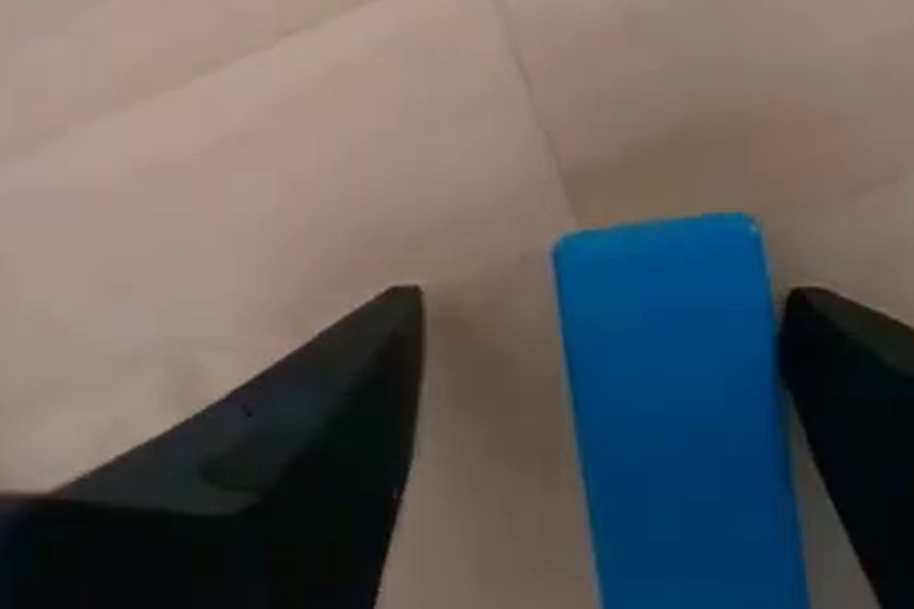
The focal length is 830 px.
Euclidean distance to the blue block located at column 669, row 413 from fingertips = 23 mm
